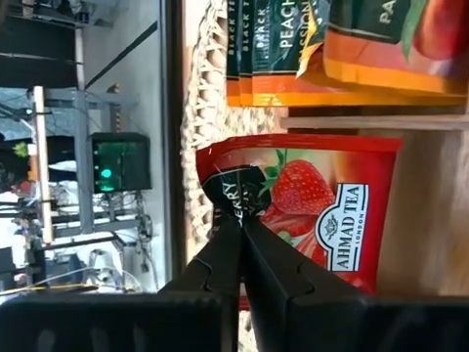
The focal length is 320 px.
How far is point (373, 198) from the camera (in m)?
0.110
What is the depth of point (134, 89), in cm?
278.7
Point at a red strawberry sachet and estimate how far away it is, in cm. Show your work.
Location: (306, 181)
Edges: (201, 184), (384, 216)
Span in the image = sqrt((384 - 201)^2 + (216 - 184)^2) = 186 px
True span: about 6.6 cm
Depth = focal length * true span / span in the image = 320 * 6.6 / 186 = 11.4 cm
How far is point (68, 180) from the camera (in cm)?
265.1
